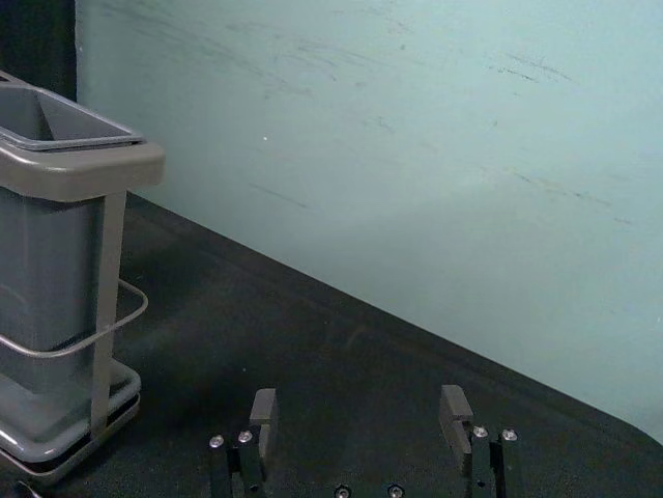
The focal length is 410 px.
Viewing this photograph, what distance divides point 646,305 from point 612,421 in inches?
13.55

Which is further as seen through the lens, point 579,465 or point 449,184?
point 449,184

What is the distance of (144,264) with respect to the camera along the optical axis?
0.37 metres

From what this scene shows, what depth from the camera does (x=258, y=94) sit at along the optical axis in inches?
27.44

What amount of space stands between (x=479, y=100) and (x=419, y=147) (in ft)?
0.36

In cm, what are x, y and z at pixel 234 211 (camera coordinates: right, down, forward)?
(-18.7, -7.6, 79.4)

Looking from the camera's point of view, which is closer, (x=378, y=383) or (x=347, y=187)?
(x=378, y=383)

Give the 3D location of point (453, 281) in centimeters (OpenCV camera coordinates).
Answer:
(21.1, 5.4, 70.3)

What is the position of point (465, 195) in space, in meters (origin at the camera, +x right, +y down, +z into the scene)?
(0.214, -0.087, 0.647)

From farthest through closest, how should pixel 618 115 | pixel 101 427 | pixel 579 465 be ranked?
pixel 618 115
pixel 579 465
pixel 101 427

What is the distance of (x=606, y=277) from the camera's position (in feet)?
2.04

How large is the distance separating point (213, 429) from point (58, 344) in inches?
4.41

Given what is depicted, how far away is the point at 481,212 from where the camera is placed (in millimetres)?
648

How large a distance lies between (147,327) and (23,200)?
188 mm

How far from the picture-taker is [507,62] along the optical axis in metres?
0.57

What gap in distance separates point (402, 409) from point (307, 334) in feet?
0.33

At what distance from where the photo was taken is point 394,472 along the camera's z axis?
0.26 meters

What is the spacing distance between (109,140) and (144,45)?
0.71 metres

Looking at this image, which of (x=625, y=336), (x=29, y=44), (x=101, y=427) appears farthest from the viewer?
(x=29, y=44)

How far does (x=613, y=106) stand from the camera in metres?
0.55

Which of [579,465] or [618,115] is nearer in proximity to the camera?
[579,465]

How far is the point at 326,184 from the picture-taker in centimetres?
71.5

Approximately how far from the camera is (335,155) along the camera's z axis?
69.2 centimetres
